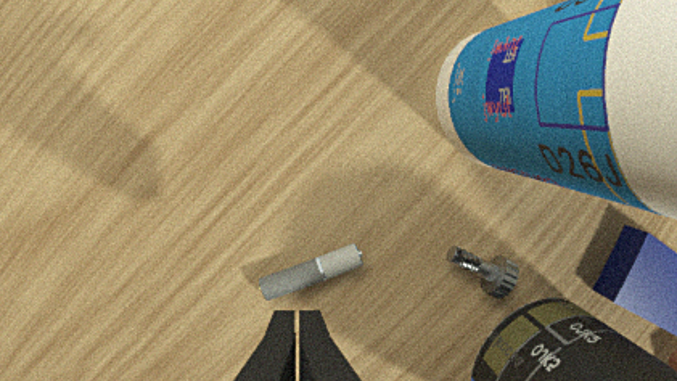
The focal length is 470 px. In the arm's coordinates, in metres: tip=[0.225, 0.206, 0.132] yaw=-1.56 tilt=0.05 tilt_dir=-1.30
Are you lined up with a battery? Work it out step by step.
Battery: pixel (311, 272)
Spot straight below the gripper: (290, 278)
Gap right in the picture ~ 0.008 m
Gap up in the picture ~ 0.003 m
Picture right, in the arm's axes = (cos(yaw), sin(yaw)) = (cos(-1.56), sin(-1.56)) = (0.011, -1.000)
Picture up, in the arm's axes = (-sin(yaw), cos(yaw)) = (1.000, 0.011)
Move = gap right * picture right + gap up * picture up = 0.008 * (0.011, -1.000) + 0.003 * (1.000, 0.011) = (0.003, -0.008) m
Goal = tip + move = (0.225, 0.206) + (0.003, -0.008) = (0.228, 0.198) m
Distance to move = sqrt(0.003**2 + (-0.008)**2) = 0.009 m
Lined up (within 0.02 m)? 0.009 < 0.02, so yes
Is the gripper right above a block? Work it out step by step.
Block: pixel (650, 280)
Spot straight below the gripper: (290, 278)
Gap right in the picture ~ 0.188 m
Gap up in the picture ~ -0.017 m
Picture right, in the arm's axes = (cos(yaw), sin(yaw)) = (cos(-1.56), sin(-1.56)) = (0.011, -1.000)
Picture up, in the arm's axes = (-sin(yaw), cos(yaw)) = (1.000, 0.011)
Move = gap right * picture right + gap up * picture up = 0.188 * (0.011, -1.000) + (-0.017) * (1.000, 0.011) = (-0.015, -0.188) m
Goal = tip + move = (0.225, 0.206) + (-0.015, -0.188) = (0.210, 0.018) m
Distance to move = sqrt((-0.015)**2 + (-0.188)**2) = 0.189 m
Lined up (within 0.02 m)? 0.189 >= 0.02, so no
